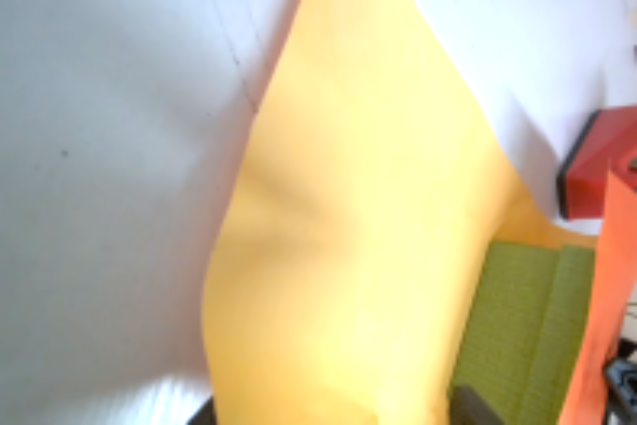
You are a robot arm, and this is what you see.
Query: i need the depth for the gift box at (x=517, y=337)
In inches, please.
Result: 8.3
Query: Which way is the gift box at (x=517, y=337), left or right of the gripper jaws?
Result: right
